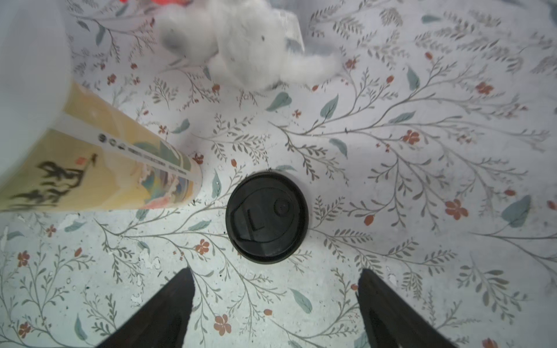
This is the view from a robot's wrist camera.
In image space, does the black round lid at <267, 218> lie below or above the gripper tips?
above
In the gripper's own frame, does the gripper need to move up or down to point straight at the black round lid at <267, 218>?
down
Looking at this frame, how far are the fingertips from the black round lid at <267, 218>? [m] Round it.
0.10
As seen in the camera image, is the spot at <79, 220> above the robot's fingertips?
yes
